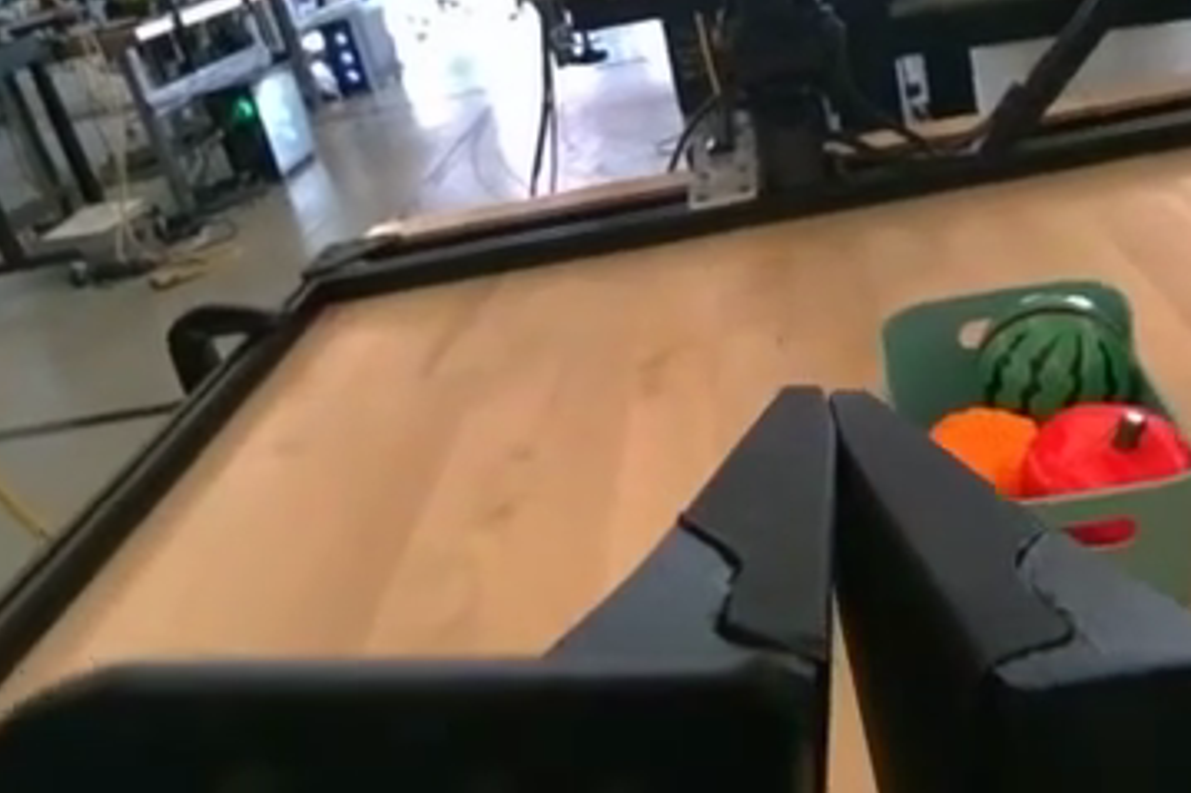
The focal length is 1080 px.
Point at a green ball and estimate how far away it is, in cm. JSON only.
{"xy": [1056, 363], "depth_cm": 41.0}
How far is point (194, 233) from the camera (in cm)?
369.0
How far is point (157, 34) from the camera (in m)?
3.891
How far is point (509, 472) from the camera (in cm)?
50.8
